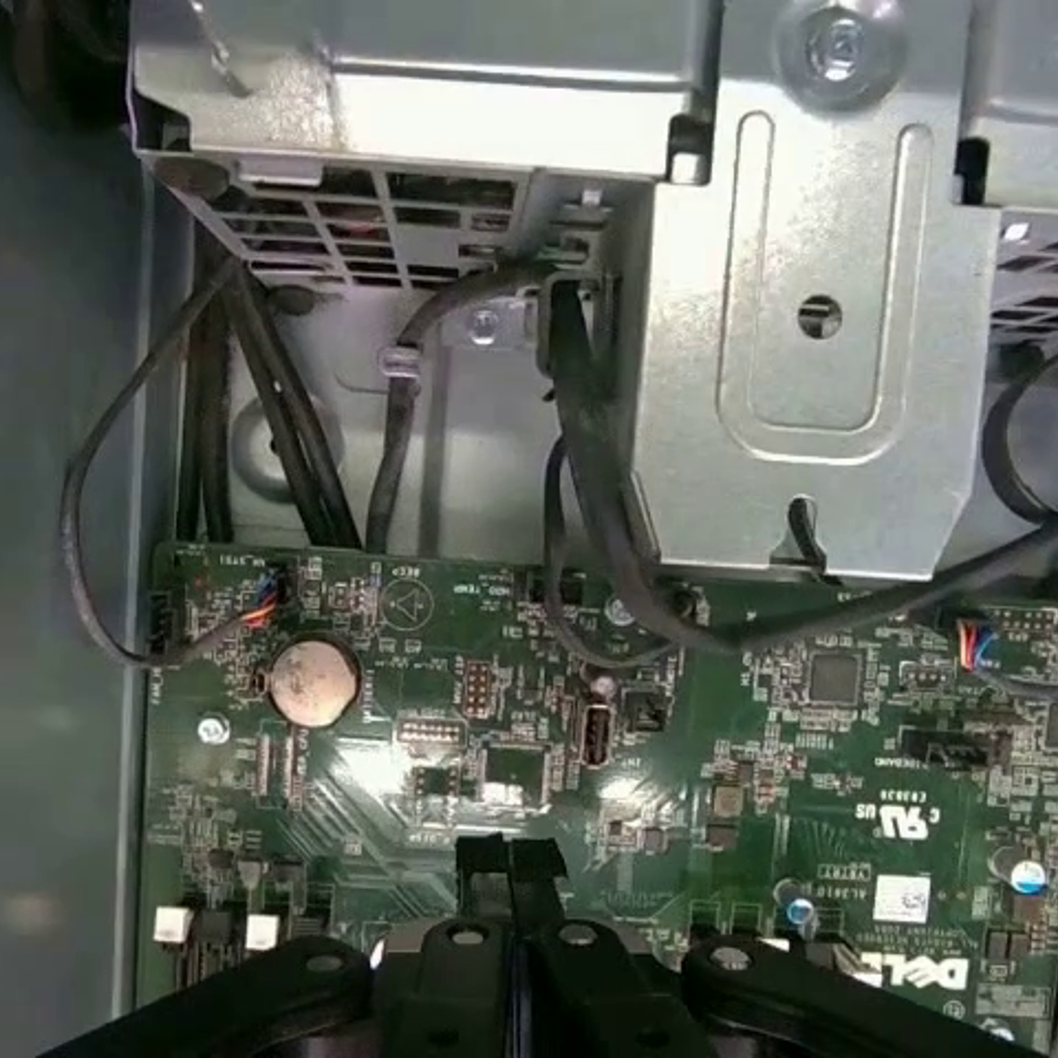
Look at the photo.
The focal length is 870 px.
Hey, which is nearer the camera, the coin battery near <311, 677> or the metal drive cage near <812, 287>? The metal drive cage, I think.
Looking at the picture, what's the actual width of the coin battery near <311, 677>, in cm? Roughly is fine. Best guess: 2 cm.
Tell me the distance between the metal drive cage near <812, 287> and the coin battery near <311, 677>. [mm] It's about 136 mm.
